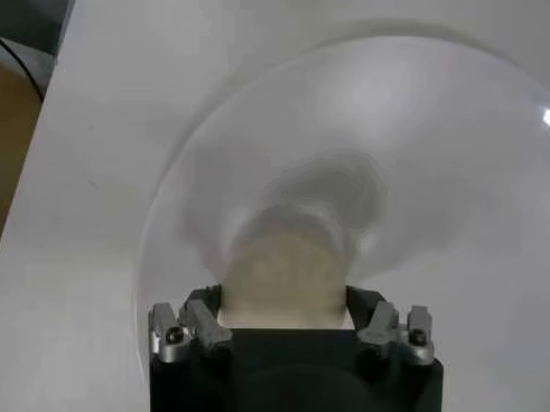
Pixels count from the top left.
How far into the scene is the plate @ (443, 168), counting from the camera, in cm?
24.3

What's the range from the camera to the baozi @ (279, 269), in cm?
22.1

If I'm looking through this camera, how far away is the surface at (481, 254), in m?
0.249

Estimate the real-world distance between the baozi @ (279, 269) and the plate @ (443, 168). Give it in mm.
126

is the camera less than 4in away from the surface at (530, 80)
No.

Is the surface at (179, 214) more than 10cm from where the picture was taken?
Yes.

